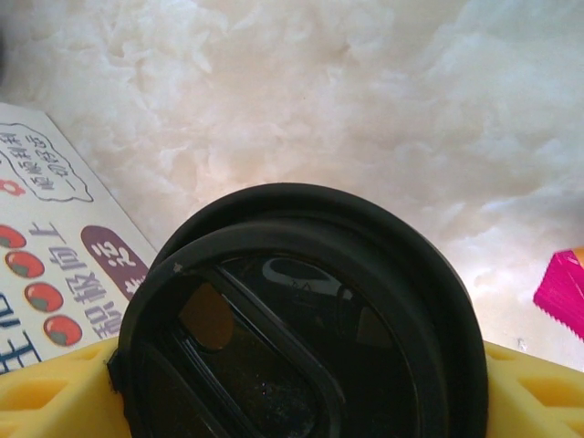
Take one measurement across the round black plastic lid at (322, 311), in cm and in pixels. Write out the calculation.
Actual span ≈ 7.2 cm
Edges: (127, 311), (473, 311)
Span in pixels = 473 - 127 = 346 px
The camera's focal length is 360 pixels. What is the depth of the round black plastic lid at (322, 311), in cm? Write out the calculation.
Distance = focal length · actual span / span in pixels = 360 · 7.2 / 346 = 7.5 cm
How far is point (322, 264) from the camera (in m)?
0.067
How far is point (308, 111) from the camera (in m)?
0.205
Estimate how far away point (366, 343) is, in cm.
6.7
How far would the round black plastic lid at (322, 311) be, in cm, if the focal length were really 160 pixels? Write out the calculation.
Distance = focal length · actual span / span in pixels = 160 · 7.2 / 346 = 3.3 cm
